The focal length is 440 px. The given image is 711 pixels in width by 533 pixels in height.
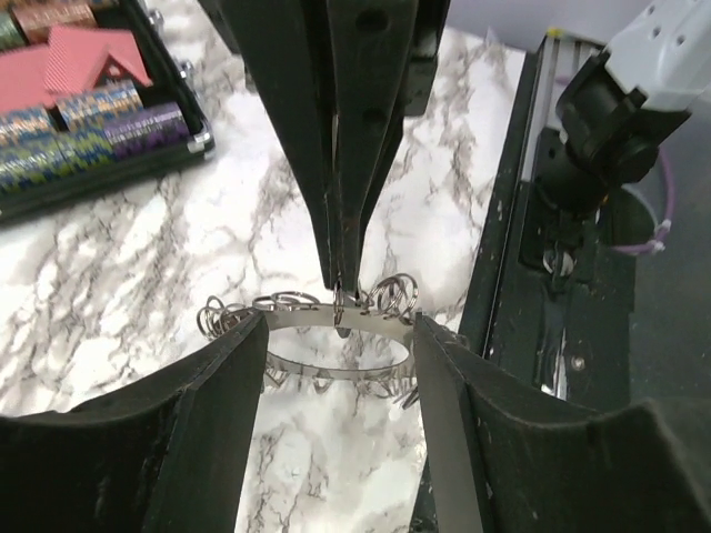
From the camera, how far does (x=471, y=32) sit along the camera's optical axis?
0.626 metres

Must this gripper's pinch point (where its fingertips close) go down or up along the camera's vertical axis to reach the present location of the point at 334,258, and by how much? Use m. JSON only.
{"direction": "up", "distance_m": 0.024}

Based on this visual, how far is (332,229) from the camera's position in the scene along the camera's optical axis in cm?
16.5

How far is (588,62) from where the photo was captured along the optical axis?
1.125 ft

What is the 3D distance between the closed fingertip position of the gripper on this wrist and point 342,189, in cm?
4.8

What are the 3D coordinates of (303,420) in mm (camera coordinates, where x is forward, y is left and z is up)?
(321, 40, -110)

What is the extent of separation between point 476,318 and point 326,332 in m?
0.133

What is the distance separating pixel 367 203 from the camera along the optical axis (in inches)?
7.10

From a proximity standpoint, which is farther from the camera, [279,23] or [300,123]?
[300,123]

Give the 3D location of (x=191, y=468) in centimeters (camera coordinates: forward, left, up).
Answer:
(8.3, 3.2, -3.8)

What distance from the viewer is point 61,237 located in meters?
0.369

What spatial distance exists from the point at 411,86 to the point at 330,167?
0.047 meters

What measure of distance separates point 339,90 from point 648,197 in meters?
0.484

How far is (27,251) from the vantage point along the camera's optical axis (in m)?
0.358

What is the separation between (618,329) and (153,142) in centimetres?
44.9

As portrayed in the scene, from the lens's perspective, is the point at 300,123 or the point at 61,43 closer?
the point at 300,123

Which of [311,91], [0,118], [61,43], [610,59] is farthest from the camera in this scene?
[61,43]

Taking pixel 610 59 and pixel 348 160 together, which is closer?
pixel 348 160

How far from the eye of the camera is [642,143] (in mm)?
332

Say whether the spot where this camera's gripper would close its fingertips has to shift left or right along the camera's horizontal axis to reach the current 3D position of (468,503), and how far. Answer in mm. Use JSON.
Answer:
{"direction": "right", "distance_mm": 26}

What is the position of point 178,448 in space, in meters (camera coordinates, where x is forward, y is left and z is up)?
(0.077, 0.032, -0.031)

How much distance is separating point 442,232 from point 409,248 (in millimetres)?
40

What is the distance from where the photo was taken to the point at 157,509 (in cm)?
7.1

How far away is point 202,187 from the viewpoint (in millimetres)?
412

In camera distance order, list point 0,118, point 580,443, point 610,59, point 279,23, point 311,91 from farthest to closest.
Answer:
point 0,118, point 610,59, point 311,91, point 279,23, point 580,443

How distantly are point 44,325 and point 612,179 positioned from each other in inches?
18.65

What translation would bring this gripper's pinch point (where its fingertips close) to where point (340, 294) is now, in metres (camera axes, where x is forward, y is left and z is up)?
(0.039, 0.001, 0.009)
